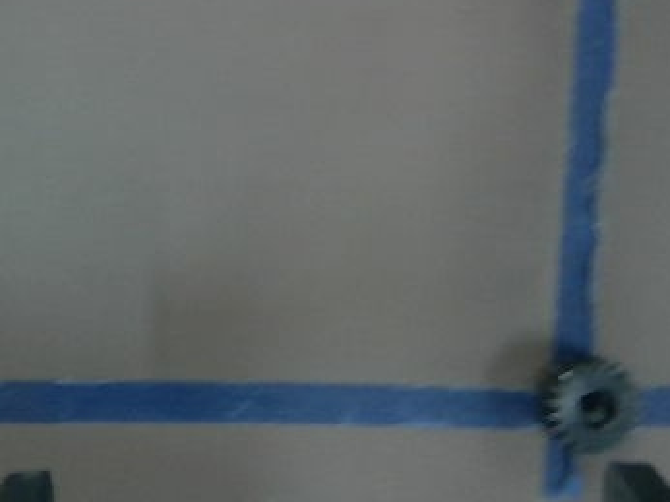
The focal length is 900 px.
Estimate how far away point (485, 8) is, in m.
0.21
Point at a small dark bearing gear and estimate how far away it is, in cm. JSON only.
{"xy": [589, 398], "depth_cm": 21.1}
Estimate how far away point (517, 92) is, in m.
0.21
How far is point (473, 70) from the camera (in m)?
0.21
